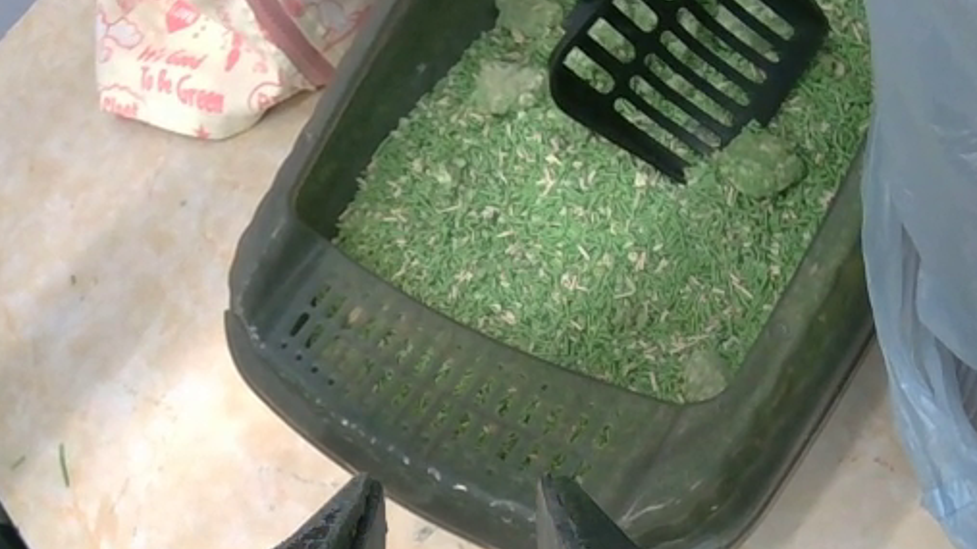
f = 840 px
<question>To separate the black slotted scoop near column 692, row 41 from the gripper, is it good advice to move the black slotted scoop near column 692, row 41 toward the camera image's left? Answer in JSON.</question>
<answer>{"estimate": "no"}</answer>
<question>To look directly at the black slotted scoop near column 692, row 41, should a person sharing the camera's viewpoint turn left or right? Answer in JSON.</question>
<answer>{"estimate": "right"}</answer>
